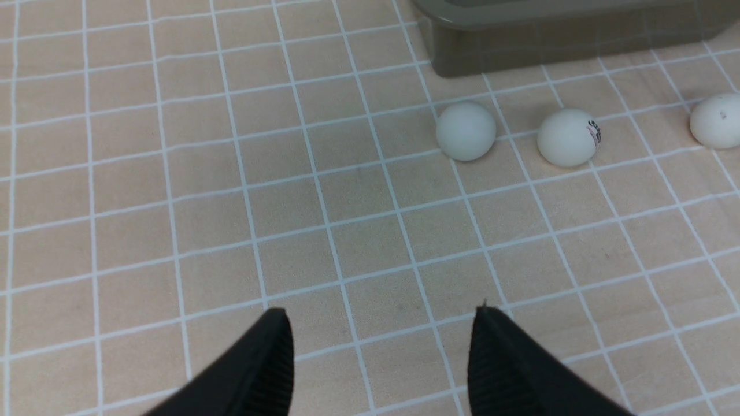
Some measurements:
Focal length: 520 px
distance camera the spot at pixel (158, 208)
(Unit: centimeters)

The depth is 33cm.

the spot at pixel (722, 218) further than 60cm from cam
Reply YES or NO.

NO

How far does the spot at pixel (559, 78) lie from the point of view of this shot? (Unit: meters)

It's roughly 0.40m from the lens.

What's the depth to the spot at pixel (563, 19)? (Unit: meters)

About 0.31m.

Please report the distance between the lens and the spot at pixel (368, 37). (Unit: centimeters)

About 41cm from the camera.

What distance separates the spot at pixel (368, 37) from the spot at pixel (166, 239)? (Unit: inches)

Looks like 8in.

